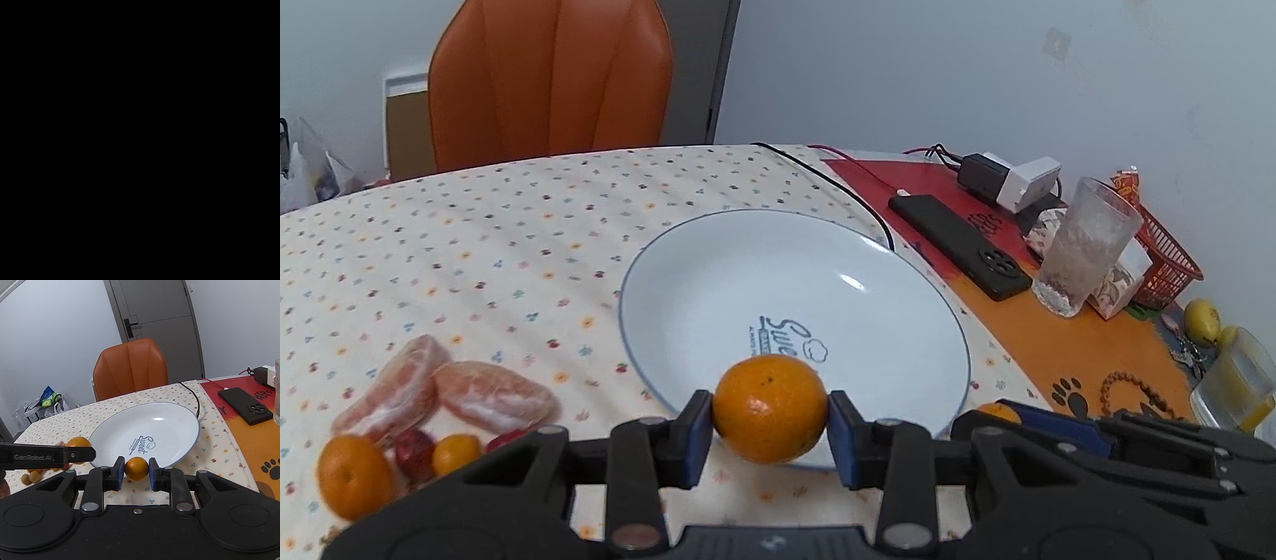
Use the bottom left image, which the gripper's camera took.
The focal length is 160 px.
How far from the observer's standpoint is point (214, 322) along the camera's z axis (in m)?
1.101

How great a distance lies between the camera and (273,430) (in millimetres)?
237

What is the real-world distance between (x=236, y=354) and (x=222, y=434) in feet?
3.357

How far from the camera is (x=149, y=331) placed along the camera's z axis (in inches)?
63.93

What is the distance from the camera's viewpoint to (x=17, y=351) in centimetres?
166.0

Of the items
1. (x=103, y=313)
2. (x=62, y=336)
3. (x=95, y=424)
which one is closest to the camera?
(x=95, y=424)

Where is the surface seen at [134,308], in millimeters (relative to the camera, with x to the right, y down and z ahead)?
(-62, -1250, 1478)

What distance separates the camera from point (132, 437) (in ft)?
1.093

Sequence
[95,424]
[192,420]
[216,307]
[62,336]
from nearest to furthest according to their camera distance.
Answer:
1. [192,420]
2. [95,424]
3. [216,307]
4. [62,336]

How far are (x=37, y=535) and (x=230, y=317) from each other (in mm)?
1282

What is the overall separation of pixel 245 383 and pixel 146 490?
1.473 ft

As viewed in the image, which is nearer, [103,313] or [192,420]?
[192,420]

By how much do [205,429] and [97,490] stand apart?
0.886 ft

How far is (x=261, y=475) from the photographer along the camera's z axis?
176 millimetres

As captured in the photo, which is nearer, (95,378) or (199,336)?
(95,378)

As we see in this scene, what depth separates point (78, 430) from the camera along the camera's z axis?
1.421 ft

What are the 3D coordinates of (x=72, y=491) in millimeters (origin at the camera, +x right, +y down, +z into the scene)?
(-36, 38, 75)

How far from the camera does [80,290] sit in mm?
1332

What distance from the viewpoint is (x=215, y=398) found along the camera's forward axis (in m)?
0.394

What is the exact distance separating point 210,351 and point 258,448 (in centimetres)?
154.6

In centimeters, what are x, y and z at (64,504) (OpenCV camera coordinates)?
(-3.0, 3.4, 5.3)

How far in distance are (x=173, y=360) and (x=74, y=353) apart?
3.977 feet

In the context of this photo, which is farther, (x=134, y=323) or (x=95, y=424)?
(x=134, y=323)
